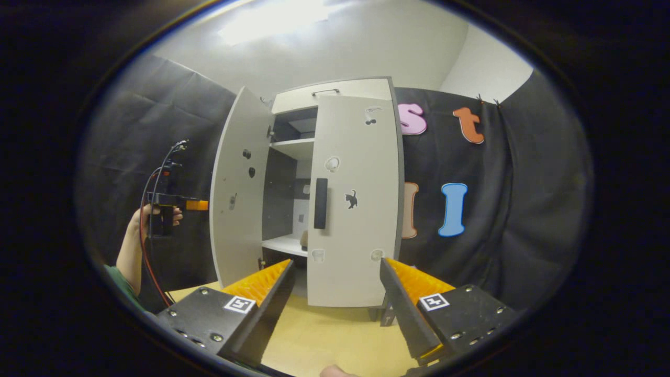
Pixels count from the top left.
How much distance separates the camera from the tall grey shoe cabinet at (335, 194) in cm? about 46.6cm
How much distance separates the camera from the white shelf at (287, 243) in cm? about 63.7cm
How much distance separates the camera from the spot at (294, 95) in cm? about 60.7cm
